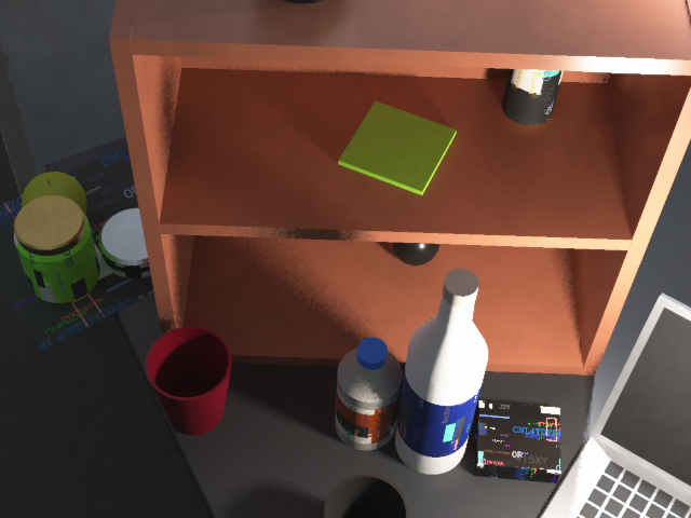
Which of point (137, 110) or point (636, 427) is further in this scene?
point (636, 427)

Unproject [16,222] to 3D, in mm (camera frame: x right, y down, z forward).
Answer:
(-360, -40, 1277)

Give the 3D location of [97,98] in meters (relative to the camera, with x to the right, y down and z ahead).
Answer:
(-0.393, -0.254, 1.851)

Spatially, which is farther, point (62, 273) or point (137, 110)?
point (62, 273)

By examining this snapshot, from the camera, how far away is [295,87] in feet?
3.971

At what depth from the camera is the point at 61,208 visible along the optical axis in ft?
4.234

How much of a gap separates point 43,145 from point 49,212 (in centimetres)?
61.9

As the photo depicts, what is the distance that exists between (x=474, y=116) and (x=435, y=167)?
0.088m

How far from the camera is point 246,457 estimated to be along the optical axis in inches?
48.73

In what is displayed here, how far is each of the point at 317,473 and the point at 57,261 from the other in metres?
0.365

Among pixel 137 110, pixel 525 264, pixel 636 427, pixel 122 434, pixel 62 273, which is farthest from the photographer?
pixel 122 434

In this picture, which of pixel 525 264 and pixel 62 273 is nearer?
pixel 62 273

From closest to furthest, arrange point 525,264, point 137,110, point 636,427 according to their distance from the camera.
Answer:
point 137,110, point 636,427, point 525,264

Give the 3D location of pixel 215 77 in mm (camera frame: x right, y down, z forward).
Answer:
(-136, -190, 1216)

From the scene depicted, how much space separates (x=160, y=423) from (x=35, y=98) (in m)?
0.580

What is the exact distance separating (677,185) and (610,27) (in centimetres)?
58.9

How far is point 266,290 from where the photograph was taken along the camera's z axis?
1.344m

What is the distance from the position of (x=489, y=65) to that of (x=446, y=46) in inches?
1.51

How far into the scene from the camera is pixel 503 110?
119.2 cm

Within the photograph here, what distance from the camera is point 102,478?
6.278 ft

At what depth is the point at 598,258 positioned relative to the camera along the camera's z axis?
1.241 meters

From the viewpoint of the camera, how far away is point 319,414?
50.00 inches

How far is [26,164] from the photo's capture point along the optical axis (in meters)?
1.886
